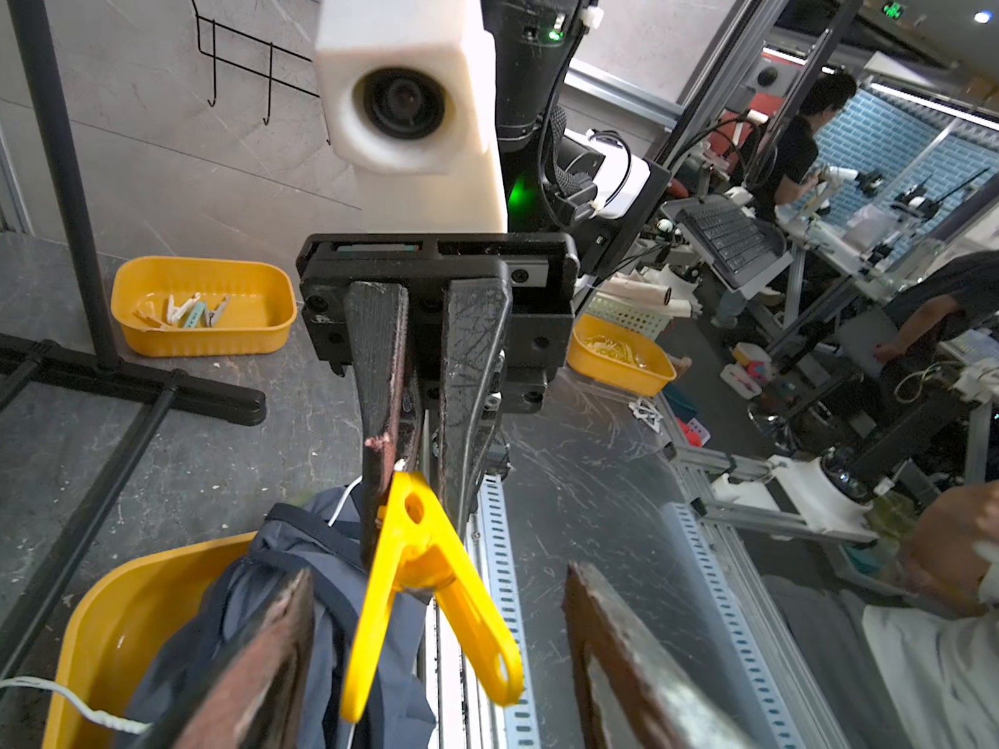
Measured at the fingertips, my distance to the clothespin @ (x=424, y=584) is 0.004 m.
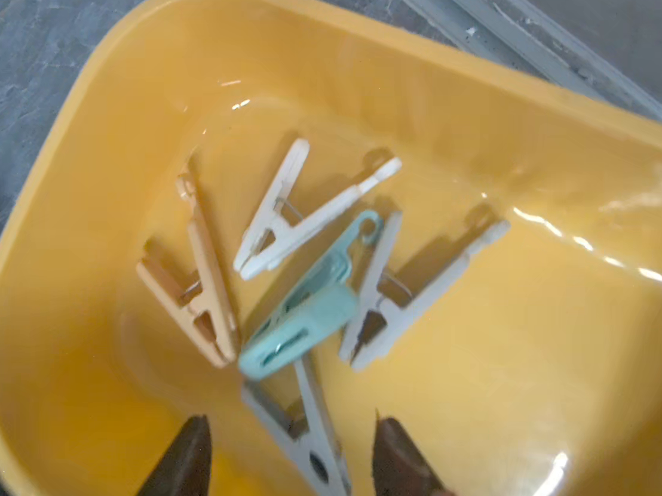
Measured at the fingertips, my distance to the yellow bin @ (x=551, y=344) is 0.110 m.
